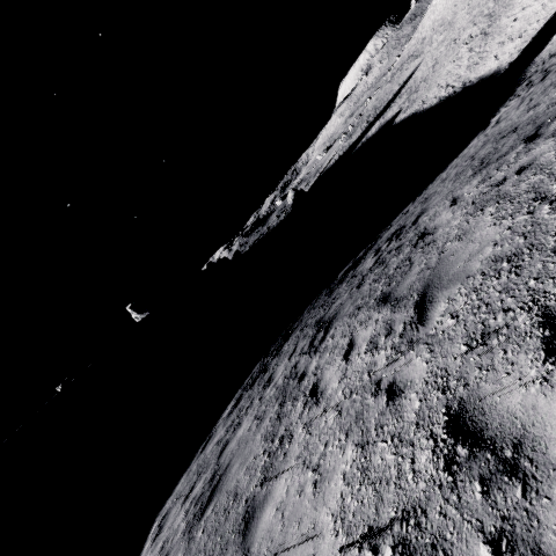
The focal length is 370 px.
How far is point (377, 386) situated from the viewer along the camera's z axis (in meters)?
4.71

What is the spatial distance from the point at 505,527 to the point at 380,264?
25.5ft

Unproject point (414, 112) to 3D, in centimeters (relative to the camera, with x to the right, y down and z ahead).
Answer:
(1758, -2115, 4481)

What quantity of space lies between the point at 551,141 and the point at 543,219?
2.34 m

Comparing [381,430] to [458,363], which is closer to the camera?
[458,363]

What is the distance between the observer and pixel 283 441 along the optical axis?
656 centimetres

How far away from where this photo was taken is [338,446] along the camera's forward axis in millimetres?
4610

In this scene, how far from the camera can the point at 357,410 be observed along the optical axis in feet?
15.7

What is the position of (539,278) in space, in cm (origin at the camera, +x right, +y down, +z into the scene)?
(242, 0, 321)

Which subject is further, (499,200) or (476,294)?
(499,200)

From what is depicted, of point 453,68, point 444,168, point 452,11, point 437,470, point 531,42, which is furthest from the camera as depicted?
point 452,11

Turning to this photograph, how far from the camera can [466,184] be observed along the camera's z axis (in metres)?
8.01

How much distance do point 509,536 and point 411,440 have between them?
1262mm

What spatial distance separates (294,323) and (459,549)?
12370mm

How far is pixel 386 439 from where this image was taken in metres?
3.77

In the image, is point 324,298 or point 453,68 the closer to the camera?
point 324,298

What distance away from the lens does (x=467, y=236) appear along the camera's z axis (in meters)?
5.47

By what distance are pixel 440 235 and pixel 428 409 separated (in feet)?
14.1

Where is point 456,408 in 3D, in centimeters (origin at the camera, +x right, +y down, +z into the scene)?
(157, 112, 315)

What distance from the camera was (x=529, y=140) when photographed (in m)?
6.19

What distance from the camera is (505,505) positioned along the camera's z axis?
227 cm

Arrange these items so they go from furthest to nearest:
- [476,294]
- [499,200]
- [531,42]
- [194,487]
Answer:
[531,42] > [194,487] > [499,200] > [476,294]

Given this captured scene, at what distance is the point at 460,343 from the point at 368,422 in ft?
4.72
